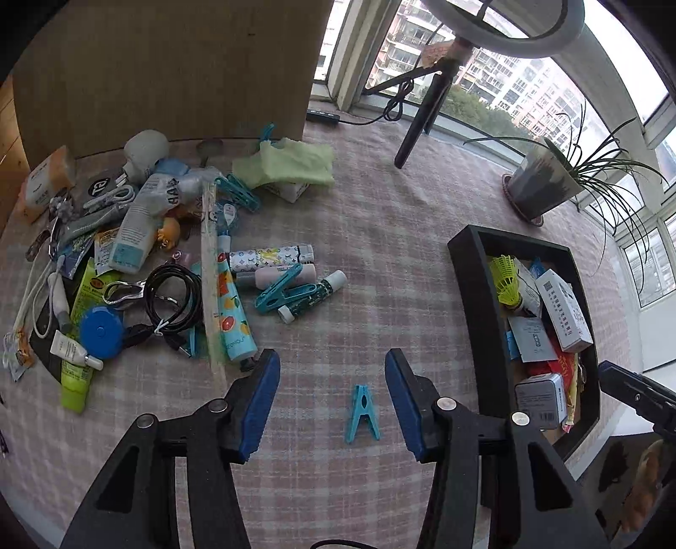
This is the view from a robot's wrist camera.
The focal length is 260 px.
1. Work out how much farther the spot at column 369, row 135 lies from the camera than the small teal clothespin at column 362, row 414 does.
0.141 m
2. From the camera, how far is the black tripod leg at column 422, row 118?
0.285 m
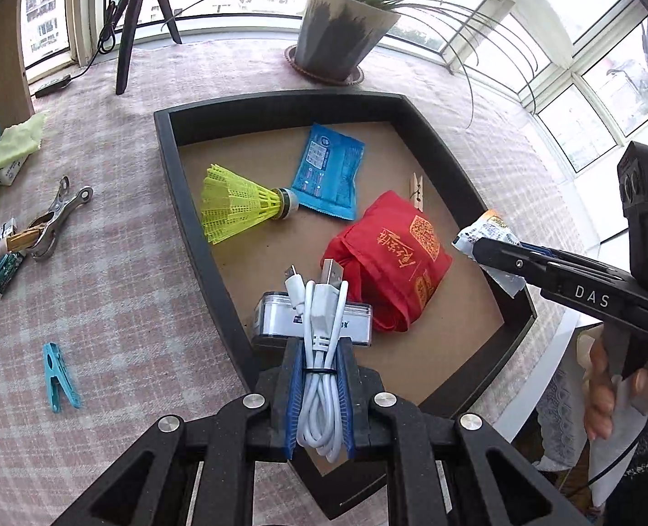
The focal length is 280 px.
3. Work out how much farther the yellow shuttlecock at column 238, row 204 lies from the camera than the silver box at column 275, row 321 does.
0.044 m
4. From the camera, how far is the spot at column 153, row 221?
0.189 m
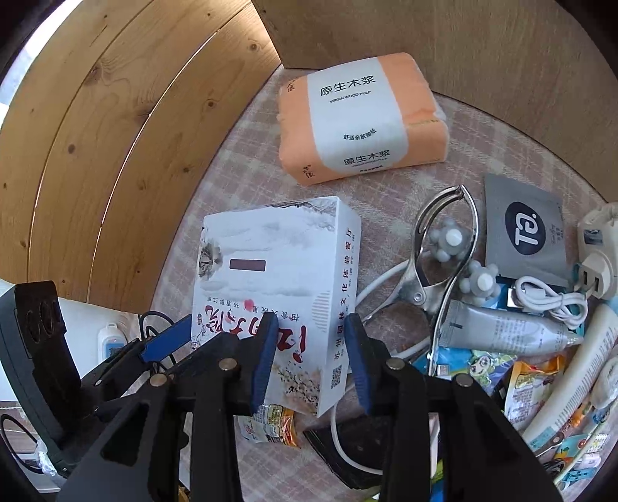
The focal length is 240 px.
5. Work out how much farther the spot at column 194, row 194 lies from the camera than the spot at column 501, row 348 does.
0.131 m
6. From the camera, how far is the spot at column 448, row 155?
0.136 m
